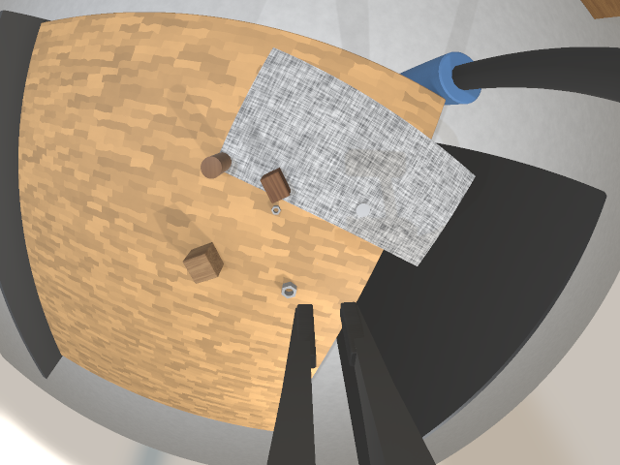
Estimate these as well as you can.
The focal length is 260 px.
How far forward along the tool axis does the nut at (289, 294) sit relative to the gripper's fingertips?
28.4 cm
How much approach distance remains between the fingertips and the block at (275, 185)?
24.9 cm
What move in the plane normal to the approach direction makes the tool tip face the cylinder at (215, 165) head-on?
left 12.6 cm; up 4.6 cm
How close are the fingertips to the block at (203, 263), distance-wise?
31.4 cm
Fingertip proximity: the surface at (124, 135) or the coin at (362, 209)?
the coin at (362, 209)
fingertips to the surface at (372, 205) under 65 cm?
yes
